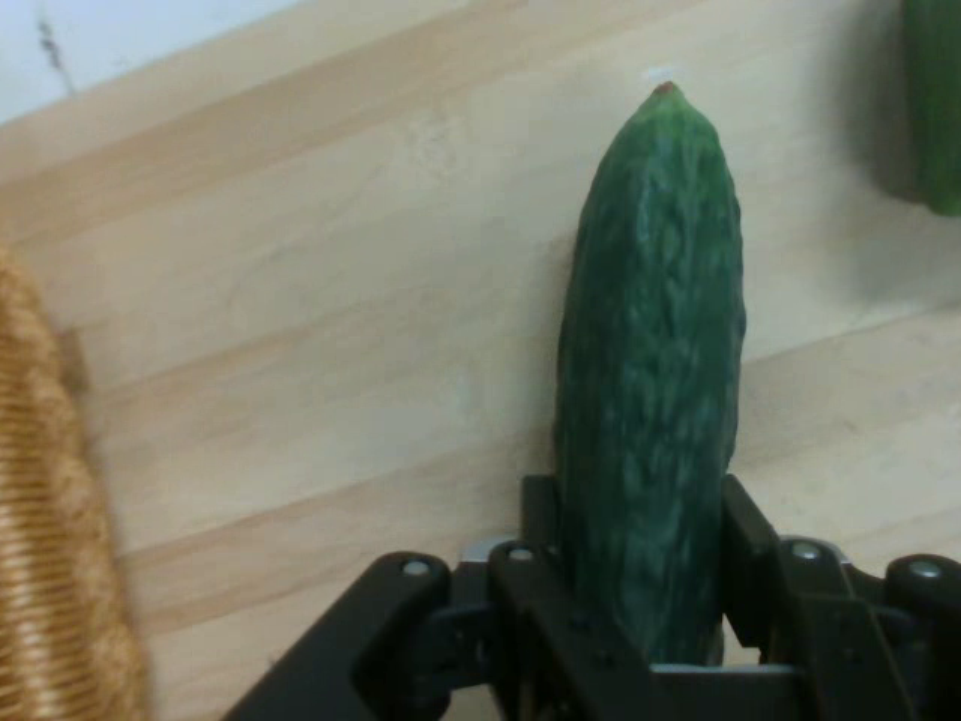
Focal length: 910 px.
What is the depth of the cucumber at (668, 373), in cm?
16.4
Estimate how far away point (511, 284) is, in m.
0.242
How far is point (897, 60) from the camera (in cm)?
23.0
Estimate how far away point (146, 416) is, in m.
0.255
